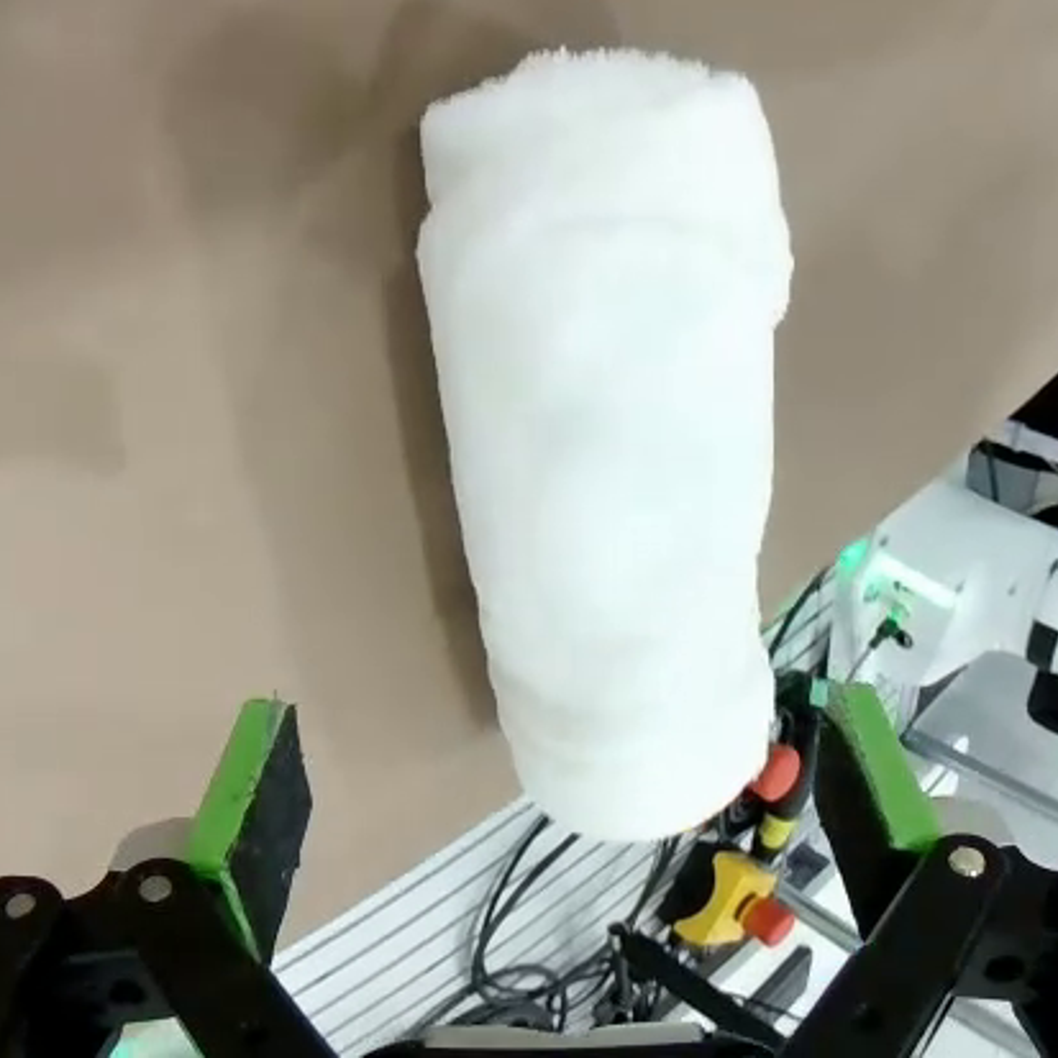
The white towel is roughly 80 mm across.
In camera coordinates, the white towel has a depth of 217 mm.
